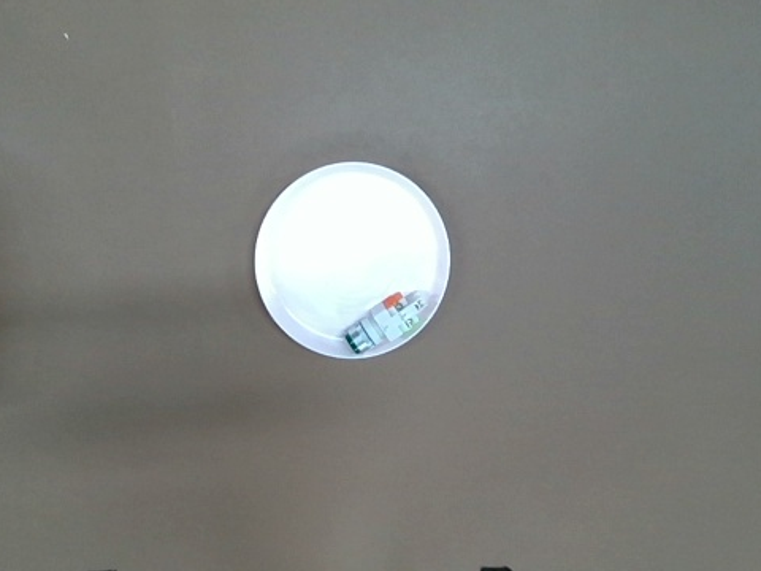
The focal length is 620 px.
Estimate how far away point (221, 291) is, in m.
0.600
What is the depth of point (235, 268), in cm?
59.5
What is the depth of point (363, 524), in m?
0.669
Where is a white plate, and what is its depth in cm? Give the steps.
Location: (352, 235)
Edges: (352, 162), (352, 357)
Size in pixels = 357 − 162 = 195 px
Physical size ≈ 18.4 cm
Depth = focal length × physical size ÷ size in pixels = 620 × 18.4 ÷ 195 = 58.5 cm
